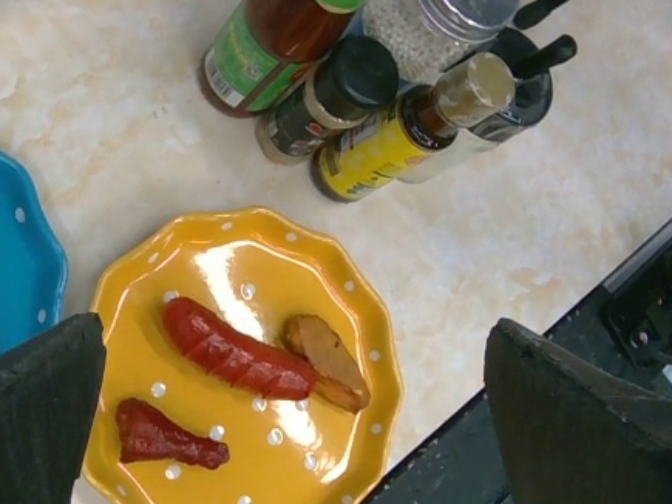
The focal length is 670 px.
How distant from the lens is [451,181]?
1.625 feet

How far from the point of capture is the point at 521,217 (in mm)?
522

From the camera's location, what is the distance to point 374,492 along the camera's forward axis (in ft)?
1.37

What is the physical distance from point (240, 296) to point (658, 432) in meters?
0.32

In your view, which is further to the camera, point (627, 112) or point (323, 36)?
point (627, 112)

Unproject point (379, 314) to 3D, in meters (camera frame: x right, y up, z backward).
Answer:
(0.026, -0.039, -0.418)

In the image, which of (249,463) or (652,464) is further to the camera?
(249,463)

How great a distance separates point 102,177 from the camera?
0.37 metres

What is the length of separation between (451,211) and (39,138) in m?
0.28

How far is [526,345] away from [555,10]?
0.54 meters

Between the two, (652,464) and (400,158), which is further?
(400,158)

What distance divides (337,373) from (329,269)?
2.54 inches

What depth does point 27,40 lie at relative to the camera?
367 millimetres

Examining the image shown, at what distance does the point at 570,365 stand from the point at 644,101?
58.1 centimetres

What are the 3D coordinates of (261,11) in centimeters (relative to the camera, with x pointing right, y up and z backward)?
(-3.8, 12.0, -33.1)

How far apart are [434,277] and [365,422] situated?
0.387ft

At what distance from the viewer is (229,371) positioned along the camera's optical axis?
355 mm

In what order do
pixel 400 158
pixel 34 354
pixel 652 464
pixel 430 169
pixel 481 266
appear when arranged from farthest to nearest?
pixel 481 266 → pixel 430 169 → pixel 400 158 → pixel 34 354 → pixel 652 464

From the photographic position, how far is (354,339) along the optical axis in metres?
0.42

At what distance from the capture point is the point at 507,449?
0.450 ft

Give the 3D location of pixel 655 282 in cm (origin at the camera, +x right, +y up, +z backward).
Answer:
(25.9, -2.4, -56.1)

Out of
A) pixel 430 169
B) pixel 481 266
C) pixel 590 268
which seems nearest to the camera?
pixel 430 169

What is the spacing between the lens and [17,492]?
101 millimetres
